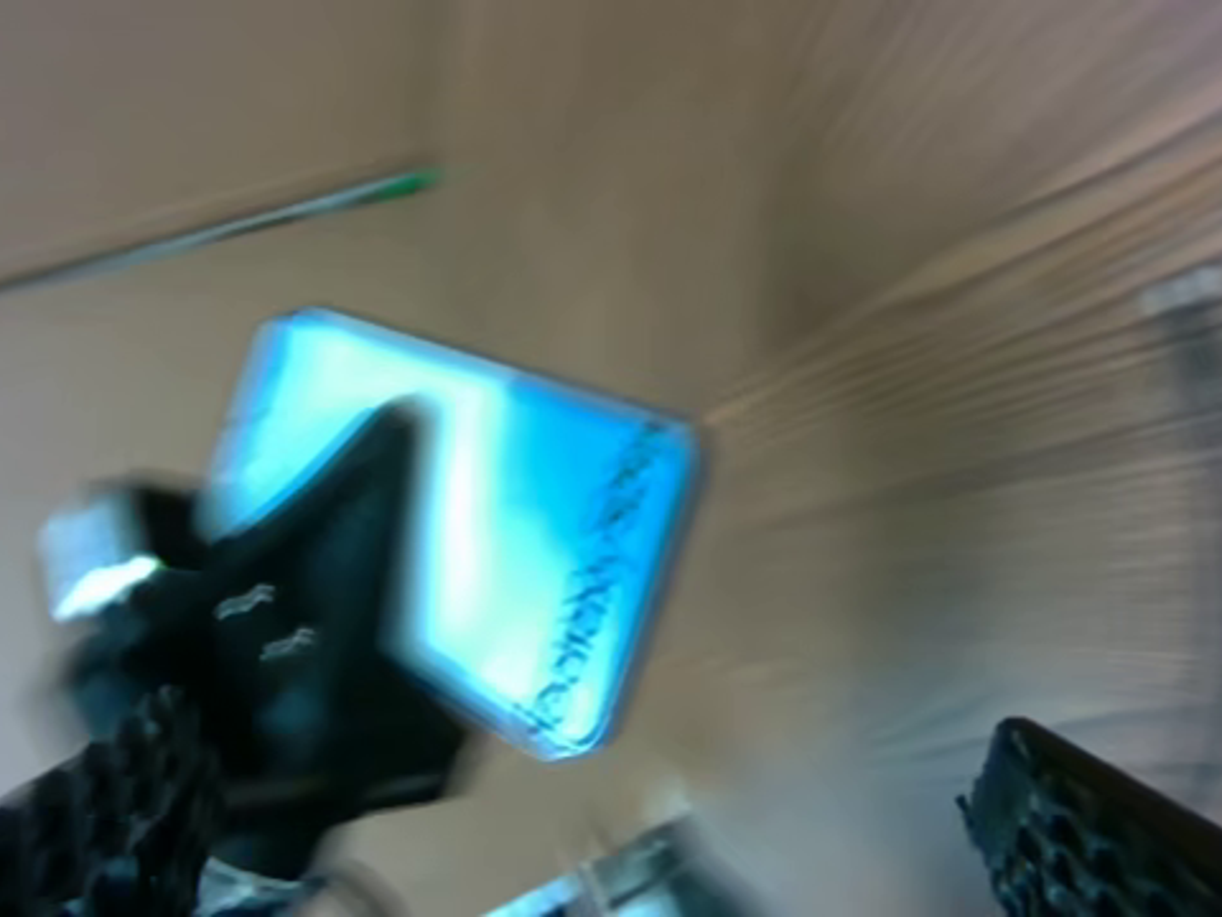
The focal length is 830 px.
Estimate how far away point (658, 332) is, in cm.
56.6
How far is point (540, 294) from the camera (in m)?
0.80
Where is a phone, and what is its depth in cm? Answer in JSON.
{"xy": [553, 467], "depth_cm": 18.6}
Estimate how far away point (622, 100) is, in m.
0.48
